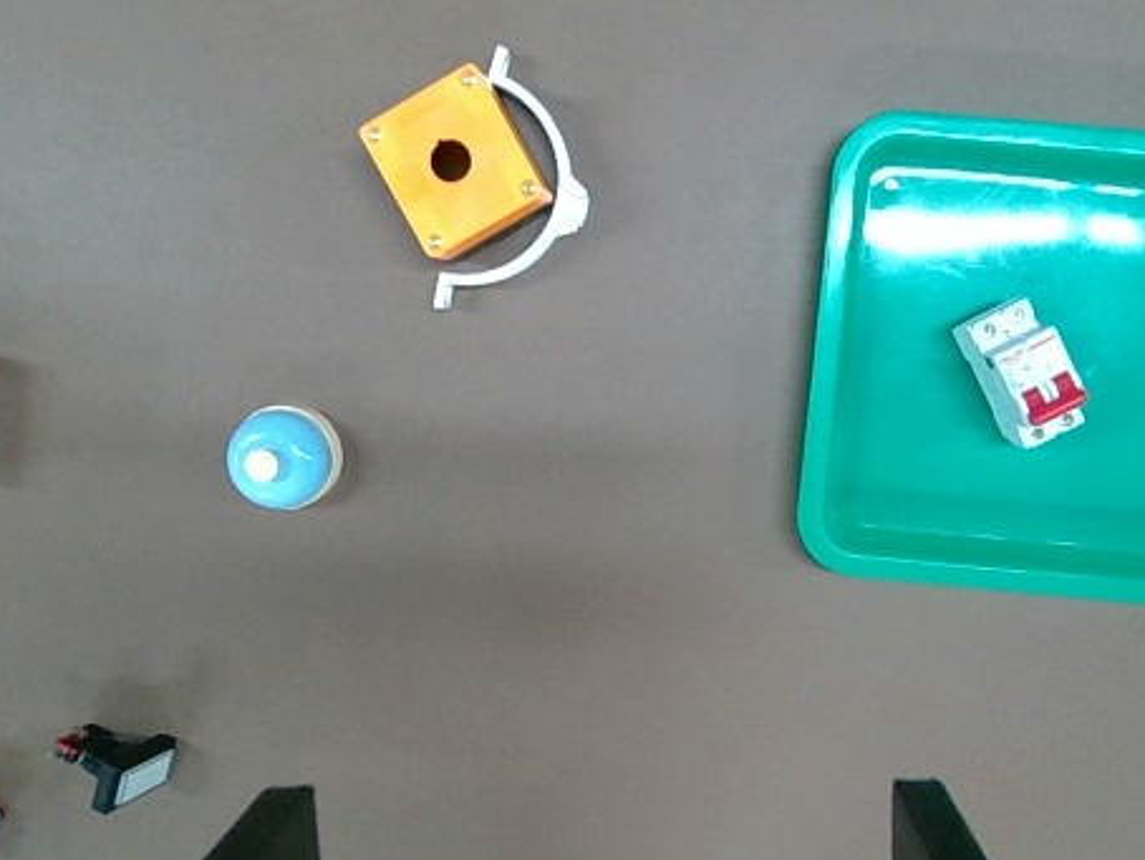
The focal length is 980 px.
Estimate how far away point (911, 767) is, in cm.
61.2
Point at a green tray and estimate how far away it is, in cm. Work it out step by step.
Location: (866, 518)
Opposite edges: (1094, 596), (1139, 132)
Size in pixels = √((1139 - 1094)² + (596 - 132)²) = 466 px
Actual size ≈ 26.1 cm
Distance from the camera = focal length · actual size / size in pixels = 980 · 26.1 / 466 = 54.9 cm
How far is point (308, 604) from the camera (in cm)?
61.4
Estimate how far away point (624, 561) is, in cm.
60.2
